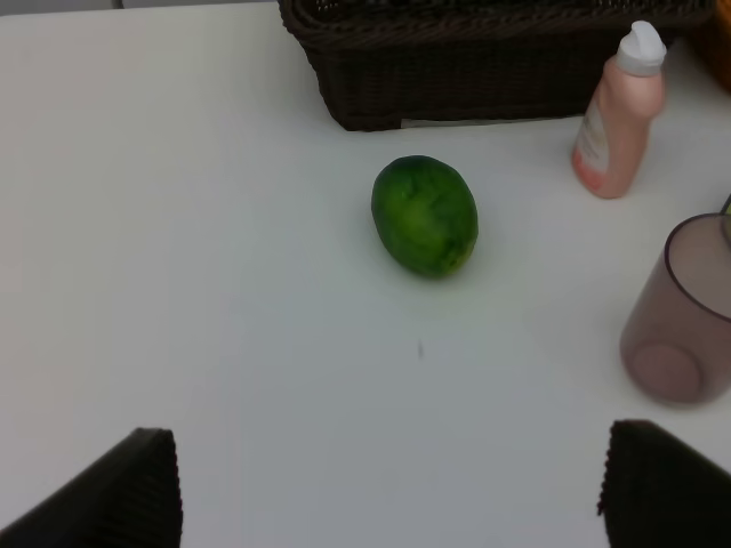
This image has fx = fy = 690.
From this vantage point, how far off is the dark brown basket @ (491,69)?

That's 0.49 meters.

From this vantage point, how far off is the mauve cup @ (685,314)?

That's 0.33 meters.

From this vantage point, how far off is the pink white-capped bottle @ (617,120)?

That's 0.44 meters.

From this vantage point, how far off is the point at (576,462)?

That's 0.38 meters.

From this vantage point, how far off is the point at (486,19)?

That's 0.45 meters.

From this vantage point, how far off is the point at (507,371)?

That's 0.41 meters.

